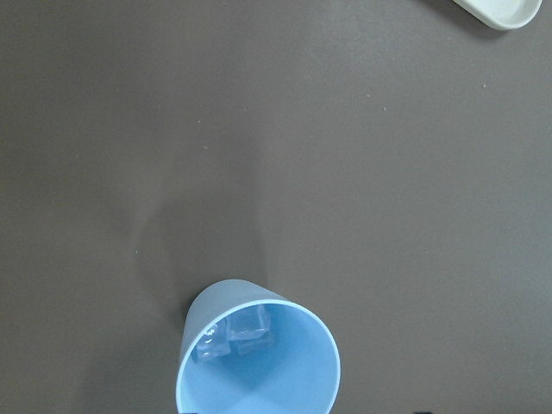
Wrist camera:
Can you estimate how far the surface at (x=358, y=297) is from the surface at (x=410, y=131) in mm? 125 millimetres
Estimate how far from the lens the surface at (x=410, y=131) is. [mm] 291 millimetres
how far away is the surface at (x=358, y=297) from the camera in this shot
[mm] 288 millimetres
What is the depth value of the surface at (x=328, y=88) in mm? 270 millimetres
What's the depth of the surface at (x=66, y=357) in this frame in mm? 234 millimetres
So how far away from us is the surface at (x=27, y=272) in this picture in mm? 225 millimetres
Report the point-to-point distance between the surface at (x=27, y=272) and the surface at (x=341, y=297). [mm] 198 millimetres
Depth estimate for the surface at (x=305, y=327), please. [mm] 214 millimetres
